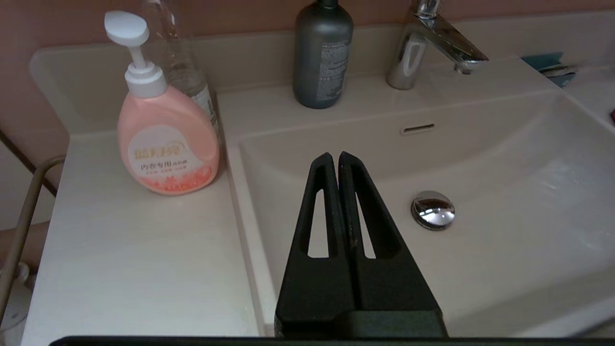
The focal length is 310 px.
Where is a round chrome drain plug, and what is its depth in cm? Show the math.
Location: (432, 207)
Endpoints: (421, 225), (444, 195)
Span in pixels = sqrt((444 - 421)^2 + (225 - 195)^2) = 38 px
Real span ≈ 6.3 cm
Distance = focal length * real span / span in pixels = 310 * 6.3 / 38 = 51.4 cm
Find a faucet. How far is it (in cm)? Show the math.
Location: (425, 29)
Endpoints: (387, 83), (454, 28)
Span in pixels = sqrt((454 - 387)^2 + (83 - 28)^2) = 87 px
Real span ≈ 13.2 cm
Distance = focal length * real span / span in pixels = 310 * 13.2 / 87 = 47.0 cm
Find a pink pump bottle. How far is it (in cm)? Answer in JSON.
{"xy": [167, 141], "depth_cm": 38.3}
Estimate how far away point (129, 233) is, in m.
0.405
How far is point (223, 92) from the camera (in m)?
0.515
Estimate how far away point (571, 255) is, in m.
0.435
